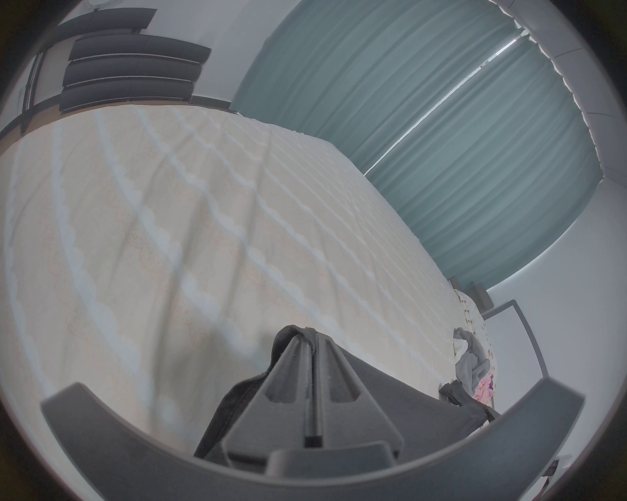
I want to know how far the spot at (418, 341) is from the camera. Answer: Seen from the camera, the spot at (418, 341) lies at a depth of 0.309 meters.
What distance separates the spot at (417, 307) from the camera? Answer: In this image, the depth of the spot at (417, 307) is roughly 0.401 meters.
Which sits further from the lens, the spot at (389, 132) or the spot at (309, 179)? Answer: Looking at the spot at (309, 179) and the spot at (389, 132), the one further back is the spot at (389, 132).
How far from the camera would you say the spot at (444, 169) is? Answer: The camera sees the spot at (444, 169) at a depth of 1.059 meters.
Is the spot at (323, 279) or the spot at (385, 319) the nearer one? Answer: Looking at the spot at (323, 279) and the spot at (385, 319), what sits nearer the lens is the spot at (323, 279).
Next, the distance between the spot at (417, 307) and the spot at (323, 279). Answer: The distance separating the spot at (417, 307) and the spot at (323, 279) is roughly 0.337 meters.
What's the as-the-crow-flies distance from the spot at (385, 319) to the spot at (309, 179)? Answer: The direct distance between the spot at (385, 319) and the spot at (309, 179) works out to 0.352 meters.
